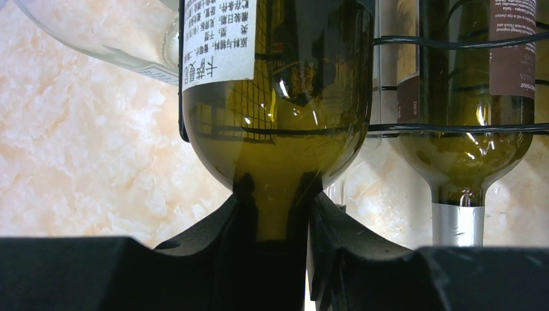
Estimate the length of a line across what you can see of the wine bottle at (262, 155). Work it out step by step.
Physical size ~ 5.9 cm
Endpoints: (197, 155), (355, 155)
Size in the image = 355 - 197 = 158 px
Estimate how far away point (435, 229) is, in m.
0.183
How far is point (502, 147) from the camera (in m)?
0.159
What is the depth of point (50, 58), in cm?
35.0
